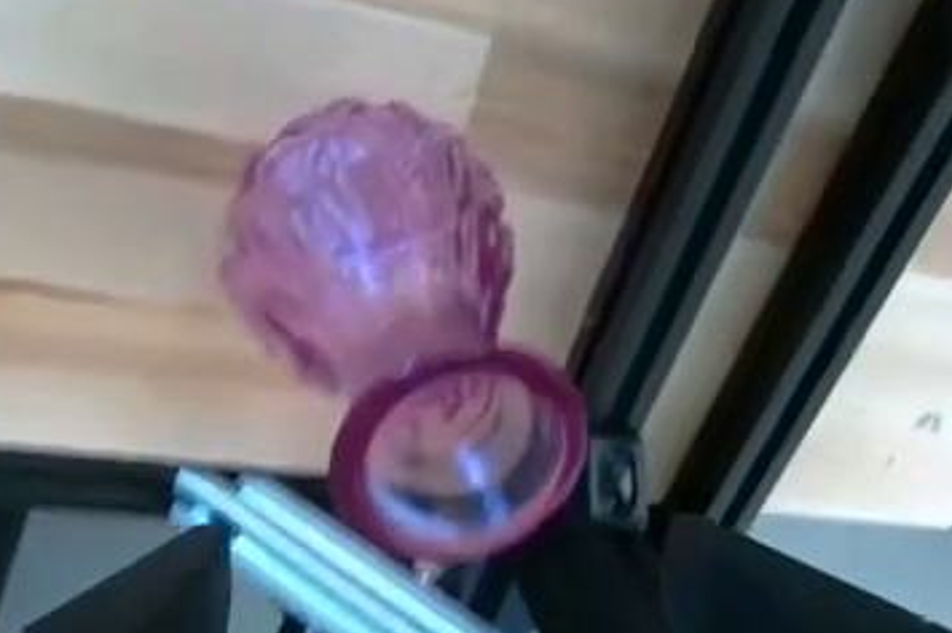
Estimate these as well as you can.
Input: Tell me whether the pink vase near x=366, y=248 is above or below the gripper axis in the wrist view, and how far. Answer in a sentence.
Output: In the gripper frame, the vertical correction needed to align with the pink vase near x=366, y=248 is 1.2 in up.
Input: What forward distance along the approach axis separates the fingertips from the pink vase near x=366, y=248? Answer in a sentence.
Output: Along the tool axis, the pink vase near x=366, y=248 sits beyond the tool tip by 1.9 in.
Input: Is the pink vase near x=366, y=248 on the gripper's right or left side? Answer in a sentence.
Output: The side of the gripper that the pink vase near x=366, y=248 is on is the left.
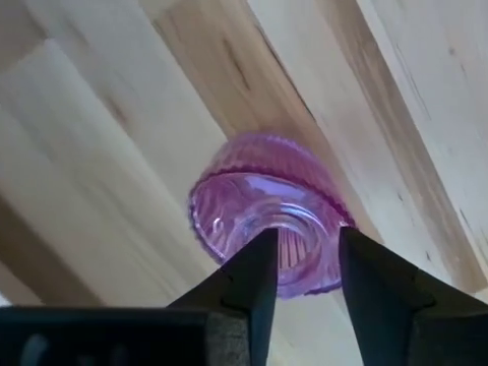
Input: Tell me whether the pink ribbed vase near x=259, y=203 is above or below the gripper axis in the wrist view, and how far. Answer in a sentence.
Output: In the gripper frame, the vertical correction needed to align with the pink ribbed vase near x=259, y=203 is 0.3 in up.
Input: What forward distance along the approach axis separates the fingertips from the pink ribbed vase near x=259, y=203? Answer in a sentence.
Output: Along the tool axis, the pink ribbed vase near x=259, y=203 sits beyond the tool tip by 0.7 in.
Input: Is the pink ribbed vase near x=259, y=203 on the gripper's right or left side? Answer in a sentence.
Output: The side of the gripper that the pink ribbed vase near x=259, y=203 is on is the left.
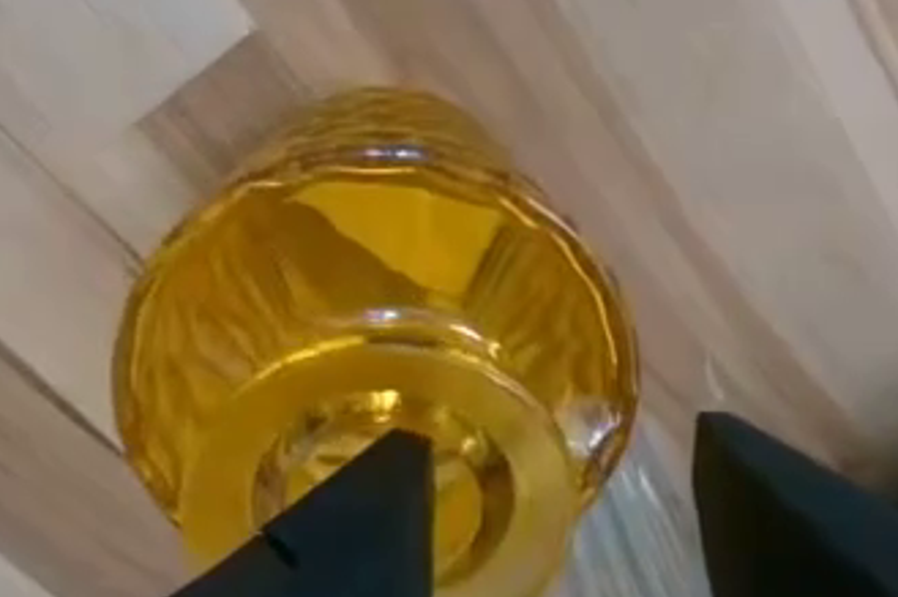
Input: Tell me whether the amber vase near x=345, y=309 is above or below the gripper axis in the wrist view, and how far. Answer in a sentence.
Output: In the gripper frame, the vertical correction needed to align with the amber vase near x=345, y=309 is 0.7 in up.
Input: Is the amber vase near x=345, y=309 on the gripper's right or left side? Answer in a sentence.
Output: The side of the gripper that the amber vase near x=345, y=309 is on is the left.
